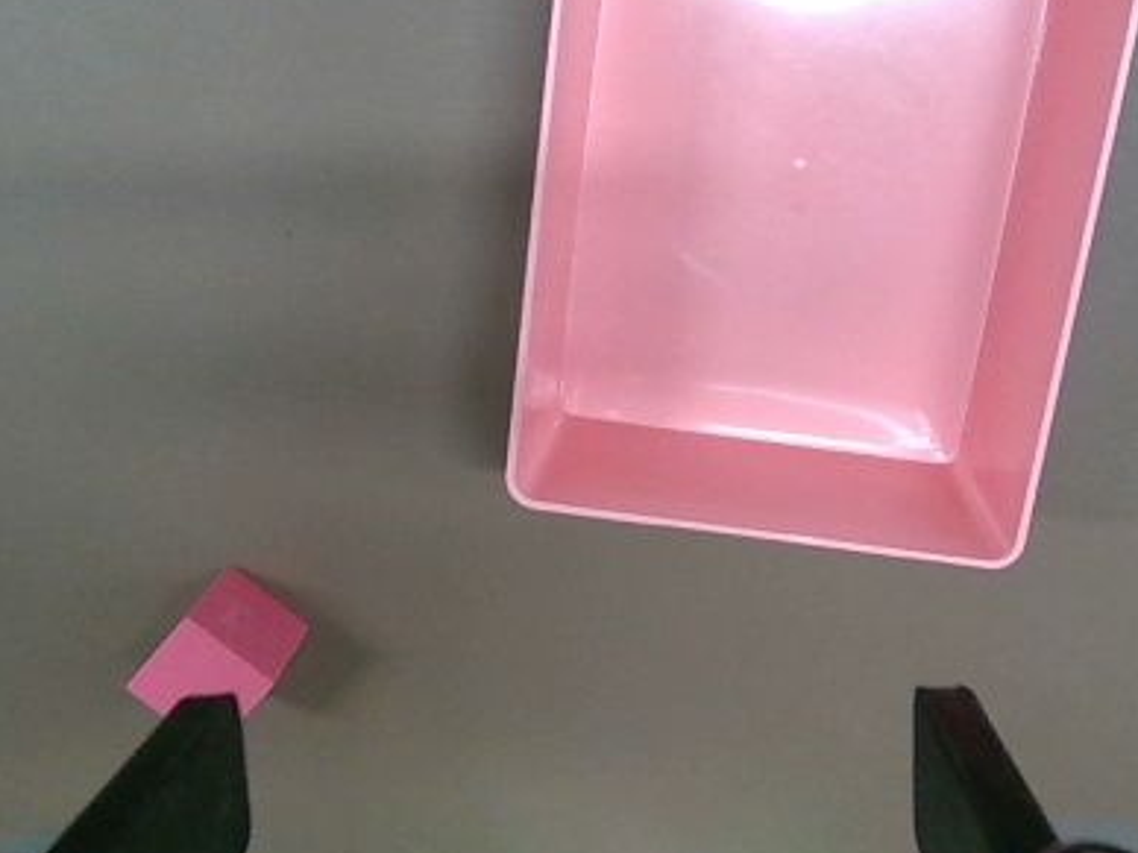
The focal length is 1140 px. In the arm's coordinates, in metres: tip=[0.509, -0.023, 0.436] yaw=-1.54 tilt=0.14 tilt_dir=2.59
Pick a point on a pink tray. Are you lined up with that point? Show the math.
Pink tray: pixel (544, 318)
Going straight down, the gripper lands at: (688, 214)
Error right in the picture ≈ -0.066 m
Error up in the picture ≈ -0.039 m
Picture right, in the arm's axes = (cos(yaw), sin(yaw)) = (cos(-1.54), sin(-1.54)) = (0.031, -1.000)
Picture up, in the arm's axes = (-sin(yaw), cos(yaw)) = (1.000, 0.031)
Move = error right * picture right + error up * picture up = -0.066 * (0.031, -1.000) + (-0.039) * (1.000, 0.031) = (-0.041, 0.065) m
New position = tip + move = (0.509, -0.023) + (-0.041, 0.065) = (0.468, 0.042) m
Distance to move = sqrt((-0.041)^2 + 0.065^2) = 0.077 m
Lined up (within 0.02 m)? 0.077 >= 0.02, so no
